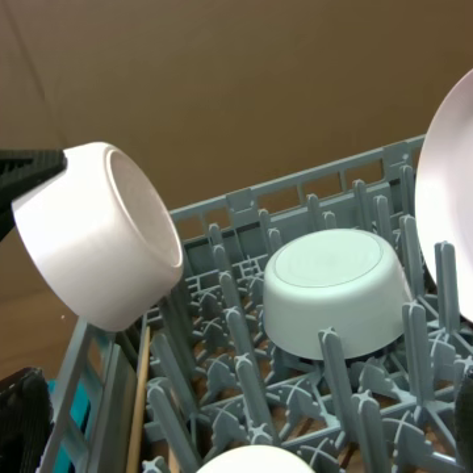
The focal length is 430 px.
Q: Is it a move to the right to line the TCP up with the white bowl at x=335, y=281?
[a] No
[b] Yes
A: [b]
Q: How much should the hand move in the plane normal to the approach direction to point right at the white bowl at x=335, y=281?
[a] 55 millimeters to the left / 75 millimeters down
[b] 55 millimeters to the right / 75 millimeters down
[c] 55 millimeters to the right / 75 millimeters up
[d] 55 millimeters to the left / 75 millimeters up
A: [b]
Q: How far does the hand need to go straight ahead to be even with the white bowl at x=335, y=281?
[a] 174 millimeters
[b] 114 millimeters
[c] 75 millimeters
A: [a]
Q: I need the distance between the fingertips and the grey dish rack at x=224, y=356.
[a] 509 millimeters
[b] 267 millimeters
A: [b]
